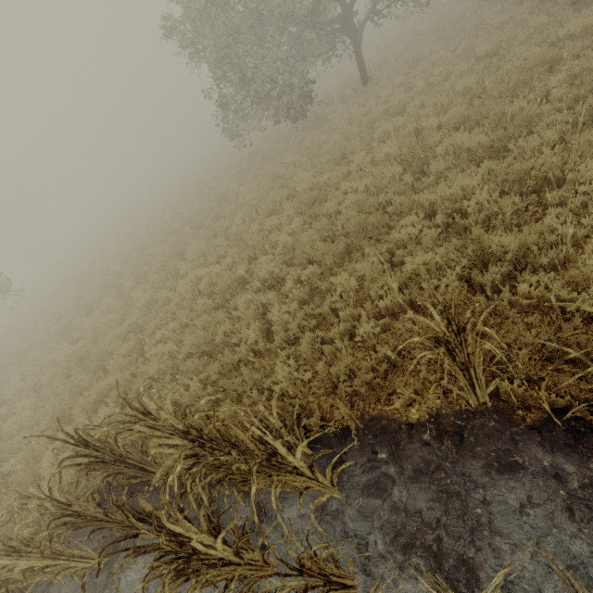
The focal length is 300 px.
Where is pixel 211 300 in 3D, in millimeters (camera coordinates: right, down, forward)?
(-2217, 109, 7754)

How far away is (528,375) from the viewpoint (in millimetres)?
3143

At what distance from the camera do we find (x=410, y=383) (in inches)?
152

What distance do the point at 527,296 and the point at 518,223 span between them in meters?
1.55

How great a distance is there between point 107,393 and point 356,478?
6.51 m

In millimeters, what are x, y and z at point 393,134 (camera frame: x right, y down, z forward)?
(3000, -5010, 9188)

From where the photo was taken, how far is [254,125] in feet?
55.1

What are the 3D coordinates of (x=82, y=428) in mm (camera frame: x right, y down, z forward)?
(-2822, 1737, 3900)

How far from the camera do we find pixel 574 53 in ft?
23.3

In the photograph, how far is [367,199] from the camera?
6.96 metres

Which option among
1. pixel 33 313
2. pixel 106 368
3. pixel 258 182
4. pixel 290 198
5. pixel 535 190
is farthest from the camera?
pixel 33 313

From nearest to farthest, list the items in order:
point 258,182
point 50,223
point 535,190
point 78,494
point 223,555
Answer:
1. point 223,555
2. point 78,494
3. point 535,190
4. point 258,182
5. point 50,223

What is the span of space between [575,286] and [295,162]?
467 inches

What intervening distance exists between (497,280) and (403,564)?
11.4 feet

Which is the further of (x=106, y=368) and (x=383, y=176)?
(x=106, y=368)

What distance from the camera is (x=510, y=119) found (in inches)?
264

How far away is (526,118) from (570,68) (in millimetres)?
2524

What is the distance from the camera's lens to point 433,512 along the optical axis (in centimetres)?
292

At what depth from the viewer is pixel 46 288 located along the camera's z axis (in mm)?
25688

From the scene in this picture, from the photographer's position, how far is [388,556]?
288 centimetres

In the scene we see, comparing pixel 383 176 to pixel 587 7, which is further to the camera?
pixel 587 7

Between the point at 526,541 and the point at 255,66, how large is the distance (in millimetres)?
18413

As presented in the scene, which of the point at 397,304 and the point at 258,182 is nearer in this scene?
the point at 397,304
